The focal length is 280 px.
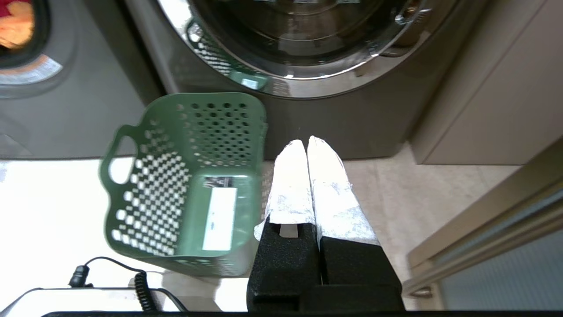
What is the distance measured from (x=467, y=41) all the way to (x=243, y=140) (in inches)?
22.77

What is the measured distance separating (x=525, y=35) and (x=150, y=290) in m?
0.817

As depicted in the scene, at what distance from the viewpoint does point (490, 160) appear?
2.884ft

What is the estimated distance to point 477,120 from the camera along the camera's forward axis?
722mm

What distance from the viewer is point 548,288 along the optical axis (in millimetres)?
370

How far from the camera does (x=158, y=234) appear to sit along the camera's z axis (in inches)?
26.46

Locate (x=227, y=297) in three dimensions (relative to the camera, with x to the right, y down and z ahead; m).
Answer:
(-0.140, 0.348, 0.708)

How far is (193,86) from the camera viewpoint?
673mm

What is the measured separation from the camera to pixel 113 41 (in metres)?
0.603

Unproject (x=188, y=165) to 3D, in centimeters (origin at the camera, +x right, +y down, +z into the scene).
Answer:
(-28.0, 2.0, 84.3)

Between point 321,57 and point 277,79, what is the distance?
104 millimetres

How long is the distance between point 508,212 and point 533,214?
136 mm

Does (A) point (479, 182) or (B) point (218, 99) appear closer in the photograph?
(B) point (218, 99)

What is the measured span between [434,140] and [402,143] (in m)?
0.088

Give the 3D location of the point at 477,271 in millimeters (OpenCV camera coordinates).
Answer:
(344, 201, 500)

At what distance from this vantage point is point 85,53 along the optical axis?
24.29 inches

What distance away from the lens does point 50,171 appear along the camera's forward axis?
2.994ft

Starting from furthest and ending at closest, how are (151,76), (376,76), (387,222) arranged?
(387,222)
(151,76)
(376,76)

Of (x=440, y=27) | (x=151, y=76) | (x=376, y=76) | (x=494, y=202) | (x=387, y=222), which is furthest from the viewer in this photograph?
(x=387, y=222)

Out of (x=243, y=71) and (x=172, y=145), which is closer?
(x=243, y=71)

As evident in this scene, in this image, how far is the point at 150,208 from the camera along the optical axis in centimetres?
64.2

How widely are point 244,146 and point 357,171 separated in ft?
1.207
